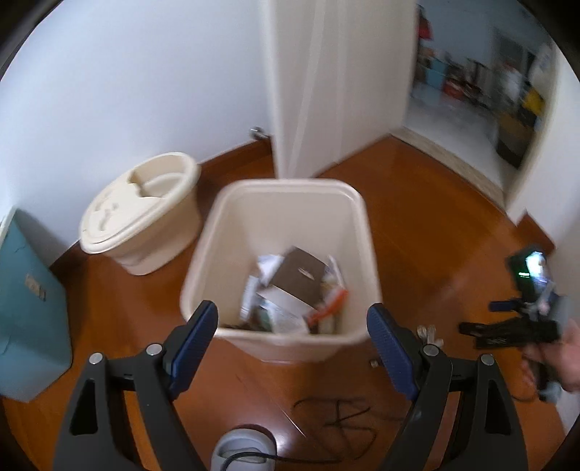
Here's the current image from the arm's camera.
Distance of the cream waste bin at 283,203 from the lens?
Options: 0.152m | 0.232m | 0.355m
0.355m
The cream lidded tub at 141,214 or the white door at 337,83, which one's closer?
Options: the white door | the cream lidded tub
the cream lidded tub
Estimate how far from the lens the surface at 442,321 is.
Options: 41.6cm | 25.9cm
41.6cm
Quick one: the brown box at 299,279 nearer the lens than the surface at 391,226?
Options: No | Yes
Yes
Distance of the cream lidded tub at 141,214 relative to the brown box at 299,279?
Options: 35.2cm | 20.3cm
35.2cm
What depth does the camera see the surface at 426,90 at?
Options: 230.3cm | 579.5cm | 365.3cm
230.3cm
